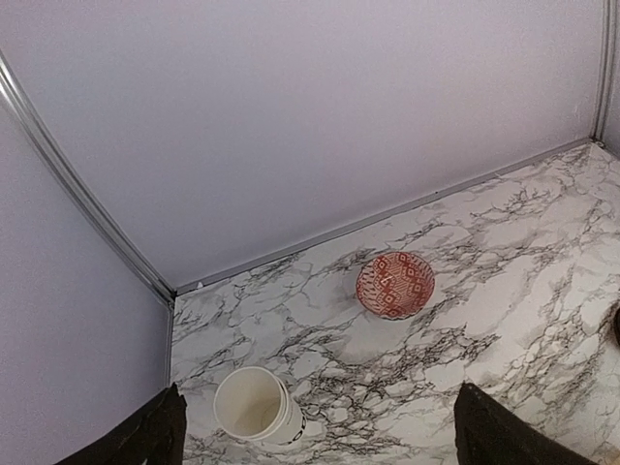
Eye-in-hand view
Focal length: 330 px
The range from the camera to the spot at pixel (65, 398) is 32.5 cm.
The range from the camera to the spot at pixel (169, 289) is 69.4 cm.
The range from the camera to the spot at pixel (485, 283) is 47.9 cm.
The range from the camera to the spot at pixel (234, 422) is 32.5 cm.
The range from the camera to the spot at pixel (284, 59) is 45.0 cm.
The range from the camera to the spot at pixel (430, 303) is 49.0 cm.
